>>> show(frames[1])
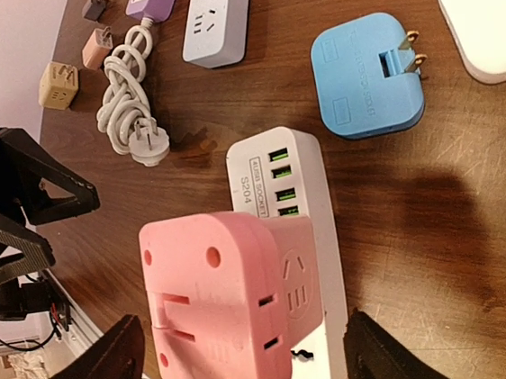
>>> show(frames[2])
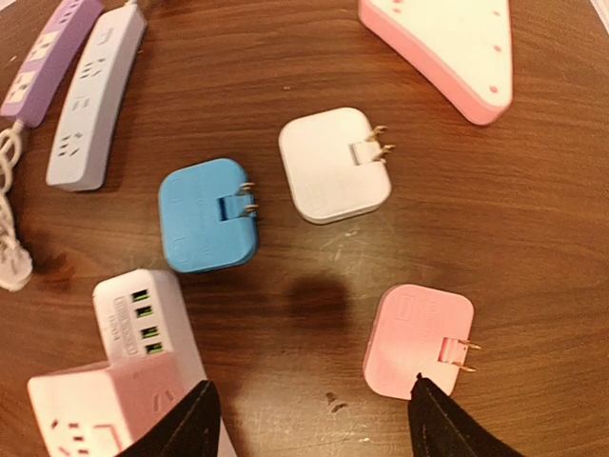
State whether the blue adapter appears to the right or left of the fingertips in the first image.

Right.

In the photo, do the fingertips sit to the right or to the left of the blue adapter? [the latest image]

Right.

